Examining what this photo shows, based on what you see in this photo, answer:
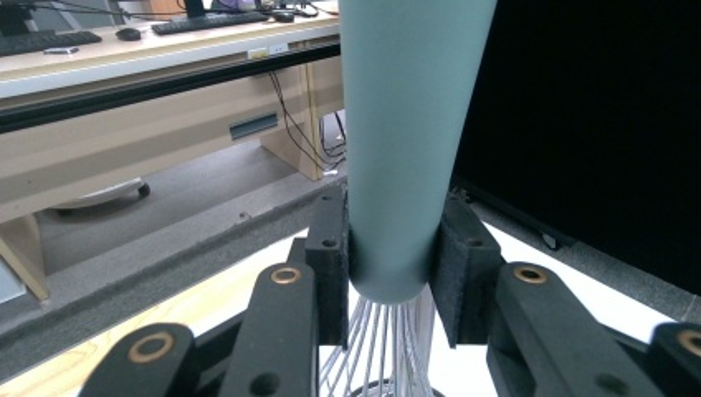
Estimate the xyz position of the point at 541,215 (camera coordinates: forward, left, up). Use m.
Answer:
(1.352, -0.721, -0.065)

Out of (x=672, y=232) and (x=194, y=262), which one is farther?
(x=194, y=262)

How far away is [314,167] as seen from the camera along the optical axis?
5.972 ft

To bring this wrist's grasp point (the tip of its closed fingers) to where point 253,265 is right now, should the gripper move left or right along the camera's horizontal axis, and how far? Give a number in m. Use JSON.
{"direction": "left", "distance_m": 0.146}

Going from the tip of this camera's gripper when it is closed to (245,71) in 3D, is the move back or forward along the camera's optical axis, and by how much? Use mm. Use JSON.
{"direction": "forward", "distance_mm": 939}

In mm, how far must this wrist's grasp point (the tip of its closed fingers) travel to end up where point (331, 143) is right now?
1985

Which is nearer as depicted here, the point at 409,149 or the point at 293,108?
the point at 409,149

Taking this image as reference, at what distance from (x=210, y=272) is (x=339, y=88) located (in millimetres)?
989

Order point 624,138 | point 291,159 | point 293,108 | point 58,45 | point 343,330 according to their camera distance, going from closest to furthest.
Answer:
point 343,330
point 624,138
point 58,45
point 293,108
point 291,159

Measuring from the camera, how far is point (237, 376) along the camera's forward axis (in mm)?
47

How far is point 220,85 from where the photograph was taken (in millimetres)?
1357

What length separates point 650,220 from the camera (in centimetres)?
104.5

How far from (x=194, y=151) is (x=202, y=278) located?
497 millimetres

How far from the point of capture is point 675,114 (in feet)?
2.940

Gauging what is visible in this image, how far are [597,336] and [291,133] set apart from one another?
1663mm

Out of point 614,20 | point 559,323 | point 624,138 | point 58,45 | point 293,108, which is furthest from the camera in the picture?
point 293,108

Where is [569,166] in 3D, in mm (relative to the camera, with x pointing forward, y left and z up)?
(1175, -721, 107)

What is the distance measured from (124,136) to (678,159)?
1673mm

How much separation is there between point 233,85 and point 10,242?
3.032 feet

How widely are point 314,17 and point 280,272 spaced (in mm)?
1729

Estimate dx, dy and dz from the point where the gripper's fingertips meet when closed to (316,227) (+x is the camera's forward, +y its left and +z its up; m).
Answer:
(-0.028, 0.018, 0.001)

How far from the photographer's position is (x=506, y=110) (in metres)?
1.270

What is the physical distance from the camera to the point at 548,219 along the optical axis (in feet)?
4.389

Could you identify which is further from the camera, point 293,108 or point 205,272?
point 293,108

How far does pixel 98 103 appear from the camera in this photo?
2.813 ft

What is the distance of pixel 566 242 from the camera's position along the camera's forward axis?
1.354 metres

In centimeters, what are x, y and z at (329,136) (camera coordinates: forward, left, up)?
(206.3, 12.0, 35.7)
